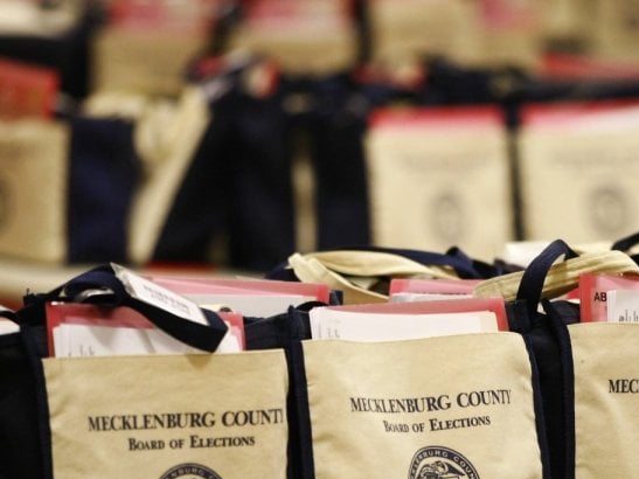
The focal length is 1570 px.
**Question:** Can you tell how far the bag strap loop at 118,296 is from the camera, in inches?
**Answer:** About 72.9 in.

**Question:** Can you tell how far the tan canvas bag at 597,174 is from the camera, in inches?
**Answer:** About 122.0 in.

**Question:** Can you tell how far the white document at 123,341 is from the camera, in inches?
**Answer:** About 73.2 in.

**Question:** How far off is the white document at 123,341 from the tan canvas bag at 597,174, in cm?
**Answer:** The distance is about 145.2 cm.

